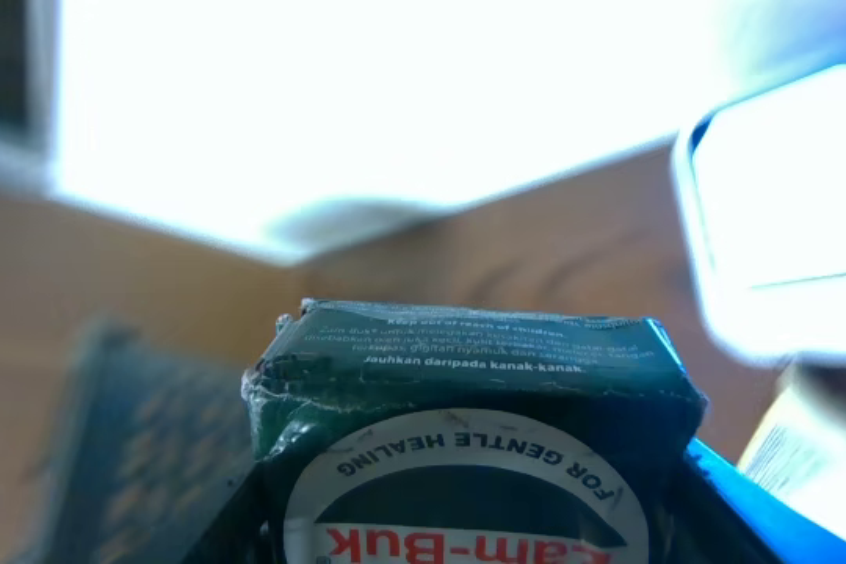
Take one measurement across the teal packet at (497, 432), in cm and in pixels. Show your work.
Real size ≈ 5.9 cm
Edges: (253, 432), (693, 432)
Apparent size = 693 − 253 = 440 px
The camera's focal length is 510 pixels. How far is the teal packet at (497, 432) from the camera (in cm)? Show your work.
Depth = focal length × real size / apparent size = 510 × 5.9 / 440 = 6.8 cm
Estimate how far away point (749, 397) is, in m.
0.274
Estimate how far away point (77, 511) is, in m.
0.339
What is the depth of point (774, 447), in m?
0.222
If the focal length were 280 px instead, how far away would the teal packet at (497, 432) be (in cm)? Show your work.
Depth = focal length × real size / apparent size = 280 × 5.9 / 440 = 3.8 cm
